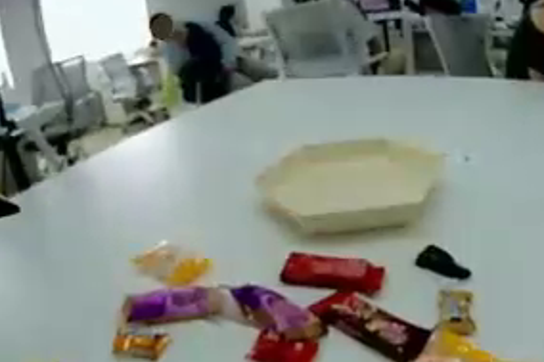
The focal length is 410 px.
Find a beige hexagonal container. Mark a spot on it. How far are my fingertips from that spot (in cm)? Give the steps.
Where the fingertips would meet: at (307, 346), depth ≈ 12.8 cm
Beige hexagonal container: at (336, 186), depth ≈ 47.6 cm
Ahead = object depth - fingertip depth = 47.6 - 12.8 = 34.8 cm
Right of the fingertips ≈ 6.3 cm
Down from the fingertips ≈ -4.9 cm
Total distance = √(ahead² + right² + down²) = √(34.8² + 6.3² + (-4.9)²) = 35.7 cm
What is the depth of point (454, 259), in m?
0.319
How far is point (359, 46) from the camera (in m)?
1.951
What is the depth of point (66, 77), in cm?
272.4
